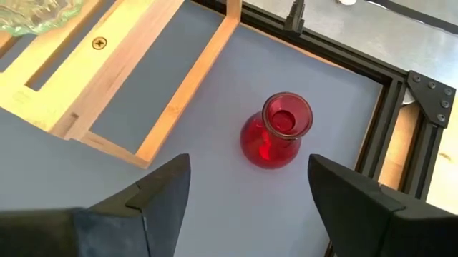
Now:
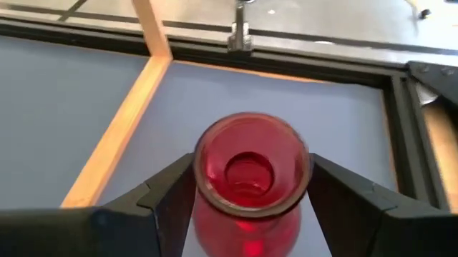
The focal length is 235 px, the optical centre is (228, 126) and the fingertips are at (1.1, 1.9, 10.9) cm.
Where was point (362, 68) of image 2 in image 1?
[375, 67]
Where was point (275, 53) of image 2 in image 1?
[318, 38]
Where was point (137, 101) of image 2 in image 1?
[214, 50]
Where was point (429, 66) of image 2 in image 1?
[421, 78]
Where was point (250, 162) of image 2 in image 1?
[286, 115]
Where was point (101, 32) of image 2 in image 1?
out of view
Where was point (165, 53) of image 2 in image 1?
[237, 16]
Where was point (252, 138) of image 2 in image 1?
[291, 105]
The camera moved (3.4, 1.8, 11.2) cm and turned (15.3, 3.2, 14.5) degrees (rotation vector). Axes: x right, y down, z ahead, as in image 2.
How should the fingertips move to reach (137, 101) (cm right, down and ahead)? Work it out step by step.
Same point in image 1: (214, 50)
Lens distortion: small
Corrected for the turn = (214, 50) rotated by (-15.3, -3.2, -14.5) degrees = (192, 122)
Parallax in x = 192 - 137 = 55 px
Pixels from centre = 192 - 228 = -36 px
Depth = (focal length · move right - pixels from centre · move ahead) / parallax = (235 · 3.4 - (-36) · 11.2) / 55 = (799 - (-403.2)) / 55 = 1202.2 / 55 = 21.9 cm
Right of the camera = (x - centre x) · depth / focal length = (137 - 228) · 21.9 / 235 = -8.5 cm
Down from the camera = (y - centre y) · depth / focal length = (101 - 126) · 21.9 / 235 = -2.3 cm
From the fingertips = (right, down, depth) - fingertips = (-8.5, -2.3, 21.9) - (1.1, 1.9, 10.9) = (-9.6, -4.2, 11.0) cm
Is that point where the fingertips would close? no
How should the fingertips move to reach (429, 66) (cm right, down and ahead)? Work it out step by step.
Same point in image 1: (421, 78)
Lens distortion: small
Corrected for the turn = (421, 78) rotated by (-15.3, -3.2, -14.5) degrees = (384, 100)
Parallax in x = 384 - 429 = -45 px
Pixels from centre = 384 - 228 = 156 px
Depth = (focal length · move right - pixels from centre · move ahead) / parallax = (235 · 3.4 - 156 · 11.2) / (-45) = (799 - 1747.2) / (-45) = -948.2 / (-45) = 21.1 cm
Right of the camera ≈ 18.3 cm
Down from the camera ≈ -5.4 cm
From the fingertips = (right, down, depth) - fingertips = (18.3, -5.4, 21.1) - (1.1, 1.9, 10.9) = (17.2, -7.3, 10.2) cm
Is that point where the fingertips would close? no
